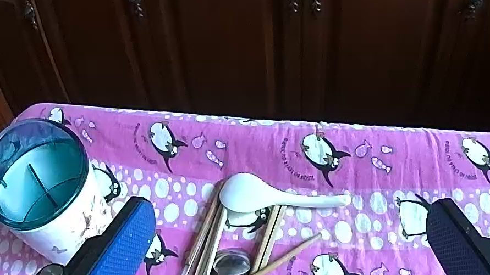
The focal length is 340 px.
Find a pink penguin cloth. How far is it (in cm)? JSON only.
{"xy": [447, 174], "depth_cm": 35.6}
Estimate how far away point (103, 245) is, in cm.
8.0
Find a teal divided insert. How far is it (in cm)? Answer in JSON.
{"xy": [40, 190], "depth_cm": 29.0}
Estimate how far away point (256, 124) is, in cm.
40.5
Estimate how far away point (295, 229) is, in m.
0.348
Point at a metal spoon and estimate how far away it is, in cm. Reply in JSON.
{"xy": [231, 264], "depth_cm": 31.3}
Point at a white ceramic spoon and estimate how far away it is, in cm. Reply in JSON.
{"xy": [276, 194], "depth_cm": 36.7}
